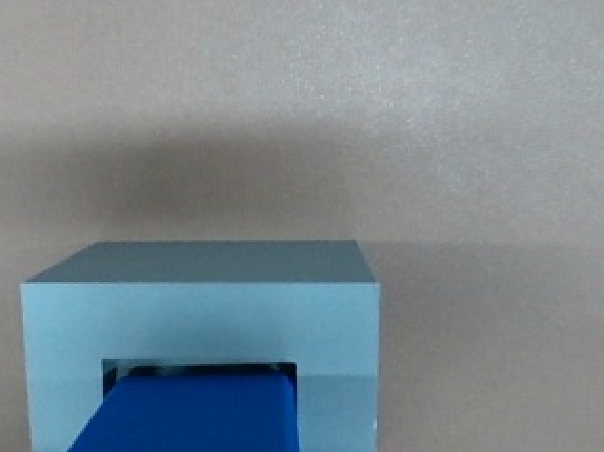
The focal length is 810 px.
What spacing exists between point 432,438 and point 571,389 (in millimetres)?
51

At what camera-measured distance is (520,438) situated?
287mm

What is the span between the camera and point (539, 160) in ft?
0.907

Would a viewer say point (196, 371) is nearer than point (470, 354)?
Yes

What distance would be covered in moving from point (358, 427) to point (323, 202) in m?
0.093

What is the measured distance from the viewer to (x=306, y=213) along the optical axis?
0.278 m

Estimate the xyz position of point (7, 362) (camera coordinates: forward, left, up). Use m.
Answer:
(0.283, 0.106, -0.049)

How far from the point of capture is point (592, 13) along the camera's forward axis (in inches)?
10.71

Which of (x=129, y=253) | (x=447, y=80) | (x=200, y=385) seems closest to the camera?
(x=200, y=385)

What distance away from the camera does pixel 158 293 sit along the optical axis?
0.665 ft

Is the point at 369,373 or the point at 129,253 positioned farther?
the point at 129,253

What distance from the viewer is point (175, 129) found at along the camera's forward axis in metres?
0.274

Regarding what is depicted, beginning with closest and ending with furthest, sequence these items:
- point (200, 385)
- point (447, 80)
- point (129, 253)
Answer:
point (200, 385)
point (129, 253)
point (447, 80)

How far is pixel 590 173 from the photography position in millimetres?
277

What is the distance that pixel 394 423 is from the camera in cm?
28.5

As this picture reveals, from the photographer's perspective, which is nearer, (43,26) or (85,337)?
(85,337)

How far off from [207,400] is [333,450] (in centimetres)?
4.0

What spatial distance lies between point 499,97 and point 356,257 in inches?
3.02

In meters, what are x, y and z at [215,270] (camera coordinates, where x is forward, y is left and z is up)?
(0.221, 0.024, -0.012)

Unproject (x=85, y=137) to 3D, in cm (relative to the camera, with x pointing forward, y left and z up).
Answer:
(27.4, 7.4, 3.0)

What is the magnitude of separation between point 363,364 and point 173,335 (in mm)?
49

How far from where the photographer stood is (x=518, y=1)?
0.271 meters

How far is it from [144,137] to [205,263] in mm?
63
